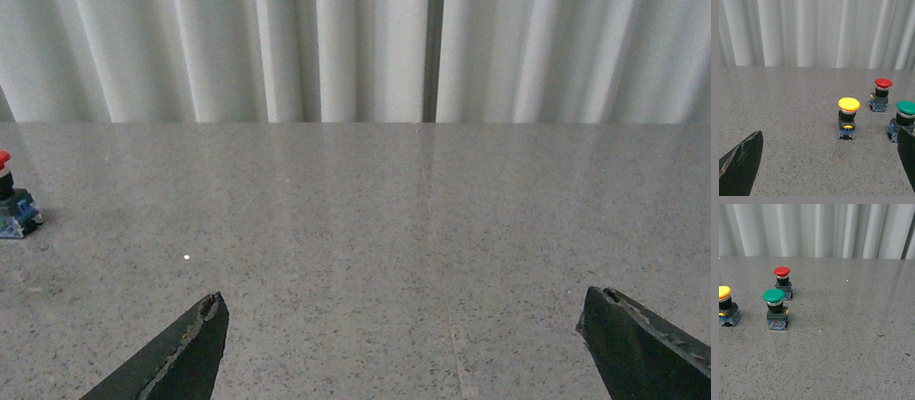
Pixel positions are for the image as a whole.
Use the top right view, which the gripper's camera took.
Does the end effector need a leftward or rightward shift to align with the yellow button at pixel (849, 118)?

The yellow button at pixel (849, 118)? right.

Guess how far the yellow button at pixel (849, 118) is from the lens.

Maybe 29.4 cm.

